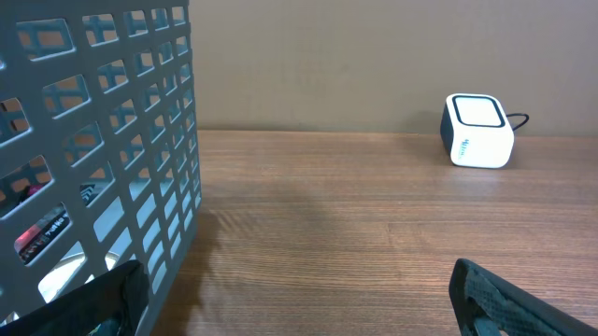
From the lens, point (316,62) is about 57 centimeters away.
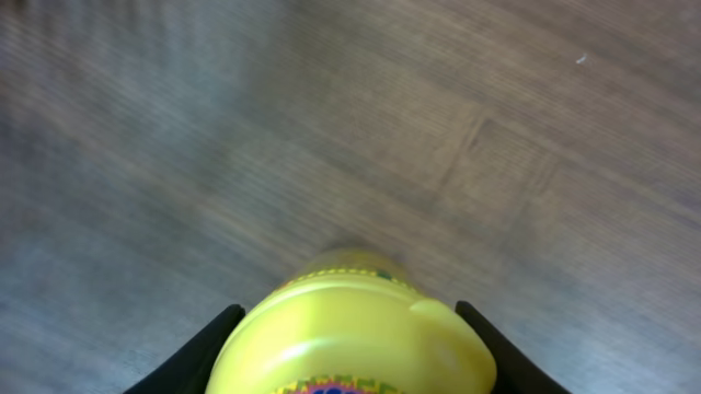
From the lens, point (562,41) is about 16 centimeters away.
